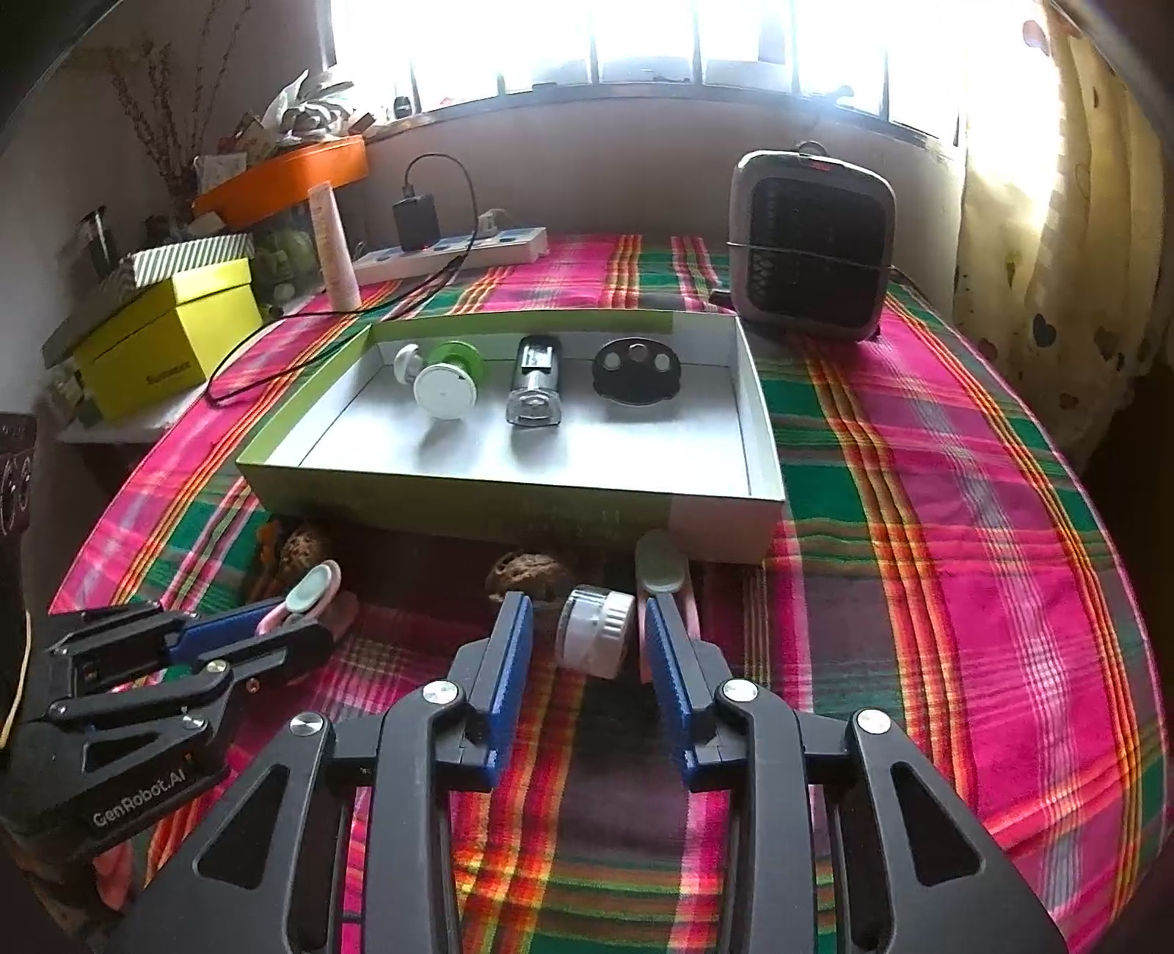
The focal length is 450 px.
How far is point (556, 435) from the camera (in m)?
0.221
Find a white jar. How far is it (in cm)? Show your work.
Location: (594, 637)
Endpoints: (584, 673), (606, 588)
Apparent size = √((606 - 584)² + (673 - 588)²) = 88 px
Actual size ≈ 2.6 cm
Distance from the camera = focal length × actual size / apparent size = 450 × 2.6 / 88 = 13.3 cm
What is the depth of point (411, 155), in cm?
51.2
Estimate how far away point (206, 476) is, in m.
0.233
